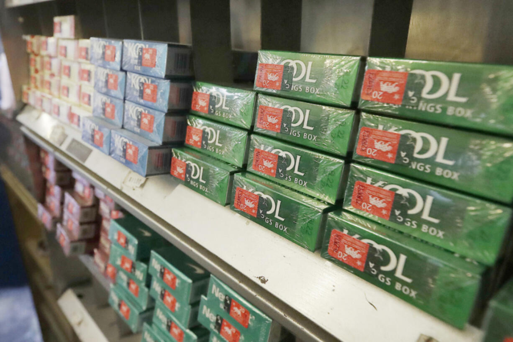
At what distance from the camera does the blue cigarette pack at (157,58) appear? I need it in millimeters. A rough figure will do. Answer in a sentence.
The camera is 339mm from the blue cigarette pack at (157,58).

